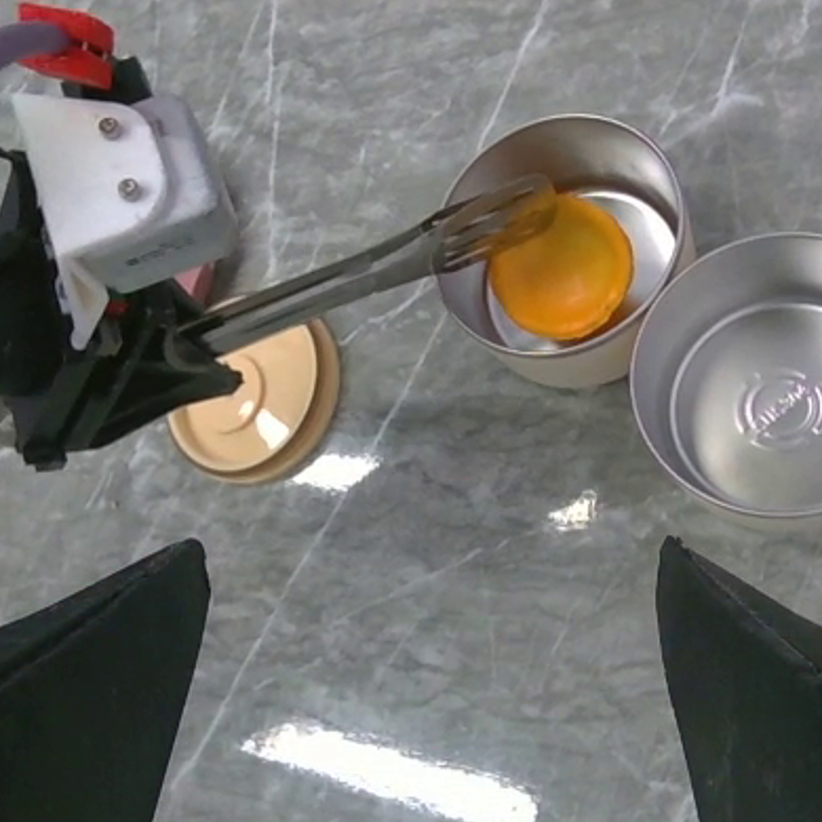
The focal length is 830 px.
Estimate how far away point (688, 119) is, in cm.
42.2
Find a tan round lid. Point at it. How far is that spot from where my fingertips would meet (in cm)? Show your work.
Where the fingertips would meet: pixel (426, 562), depth ≈ 14.9 cm
Tan round lid: pixel (251, 437), depth ≈ 47.4 cm
Forward = object depth - fingertip depth = 47.4 - 14.9 = 32.5 cm
Right of the fingertips ≈ -11.2 cm
Down from the fingertips ≈ -3.1 cm
Distance = √(forward² + right² + down²) = √(32.5² + (-11.2)² + (-3.1)²) = 34.5 cm
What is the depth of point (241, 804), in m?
0.445
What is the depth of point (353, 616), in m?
0.441
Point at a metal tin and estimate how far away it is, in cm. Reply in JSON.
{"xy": [789, 363], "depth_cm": 37.2}
